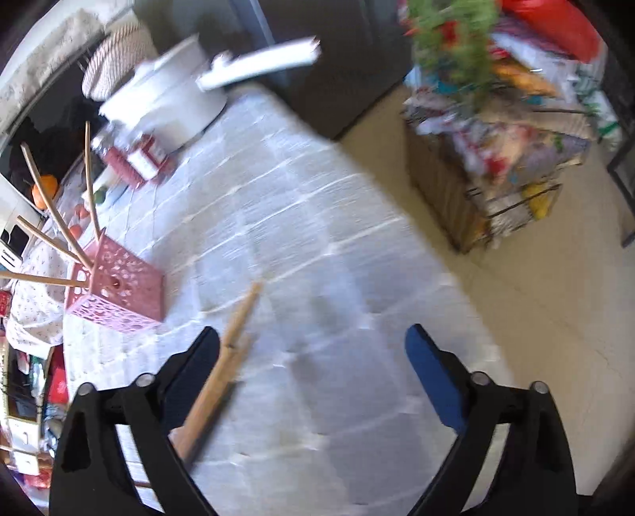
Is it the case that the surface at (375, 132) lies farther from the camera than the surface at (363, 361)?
Yes.
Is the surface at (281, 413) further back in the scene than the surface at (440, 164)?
No.
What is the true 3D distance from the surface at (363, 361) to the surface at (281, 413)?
7.4cm.
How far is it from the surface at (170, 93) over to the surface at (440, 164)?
48.1cm.
